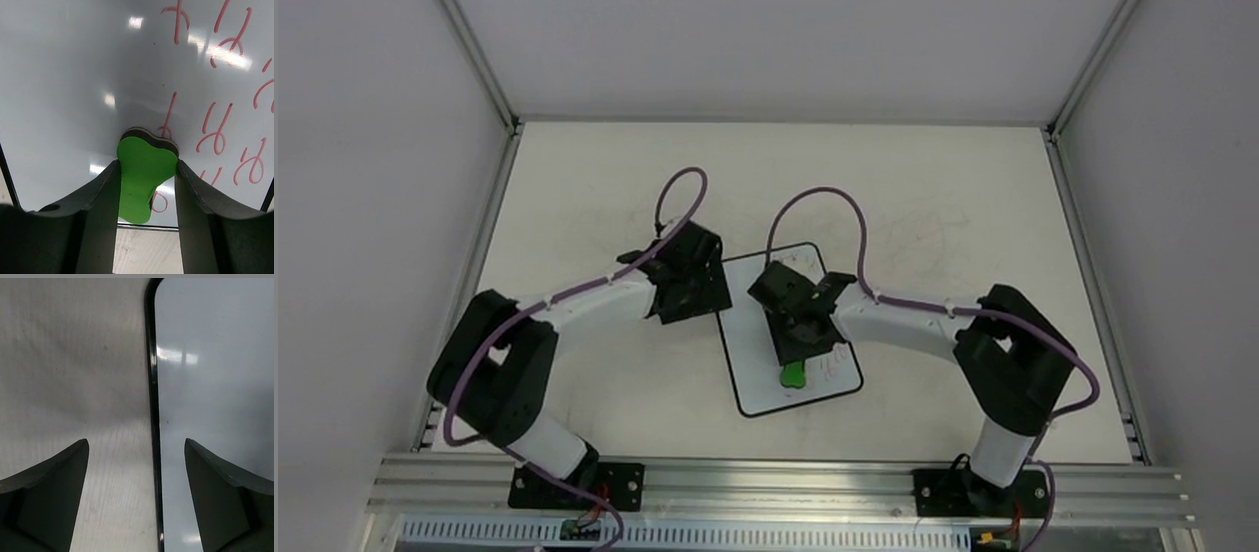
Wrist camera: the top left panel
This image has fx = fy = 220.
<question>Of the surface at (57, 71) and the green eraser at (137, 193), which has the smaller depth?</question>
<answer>The surface at (57, 71)</answer>
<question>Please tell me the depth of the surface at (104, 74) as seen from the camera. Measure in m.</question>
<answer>0.136 metres</answer>
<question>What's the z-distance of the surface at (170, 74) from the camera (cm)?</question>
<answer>13.2 centimetres</answer>
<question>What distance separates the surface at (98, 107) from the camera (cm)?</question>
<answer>14.5 centimetres</answer>
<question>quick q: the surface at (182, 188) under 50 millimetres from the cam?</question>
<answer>No</answer>
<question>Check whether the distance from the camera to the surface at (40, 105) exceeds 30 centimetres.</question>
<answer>No</answer>
